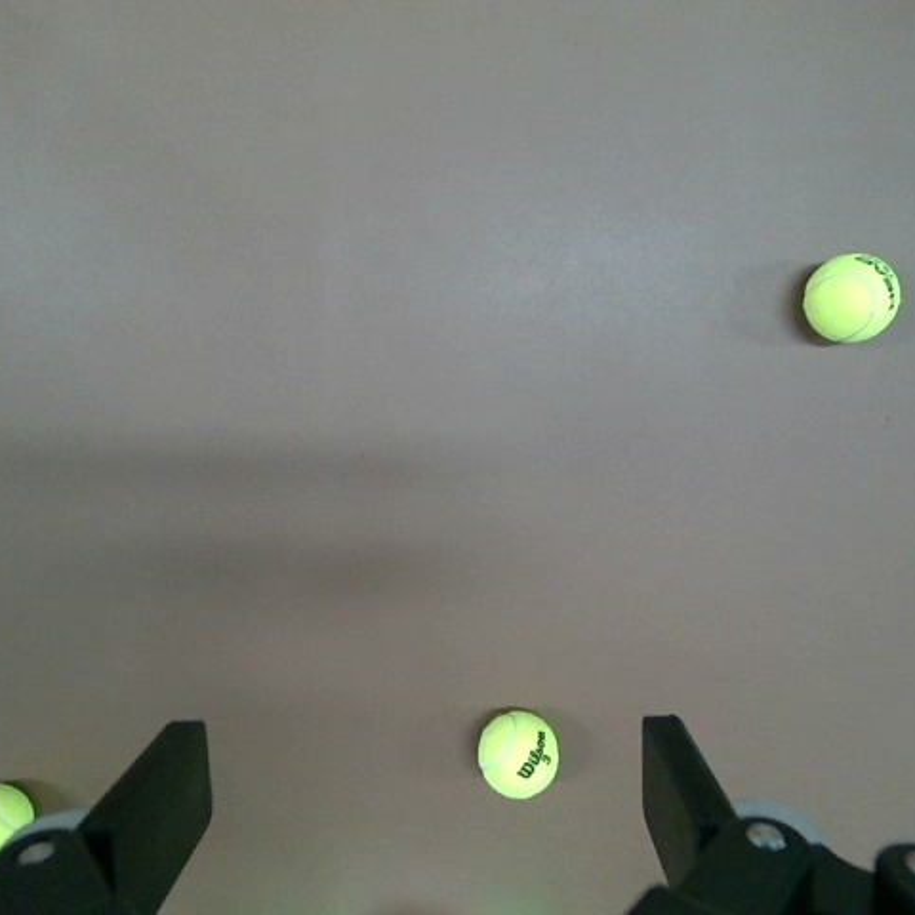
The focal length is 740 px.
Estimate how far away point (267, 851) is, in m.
0.673
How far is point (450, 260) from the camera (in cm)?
59.0
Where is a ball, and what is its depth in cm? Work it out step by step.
Pixel: (519, 752)
Endpoints: (518, 710), (518, 797)
Span in the image = 797 - 710 = 87 px
True span ≈ 6.9 cm
Depth = focal length × true span / span in the image = 740 × 6.9 / 87 = 58.7 cm
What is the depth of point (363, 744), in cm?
65.7
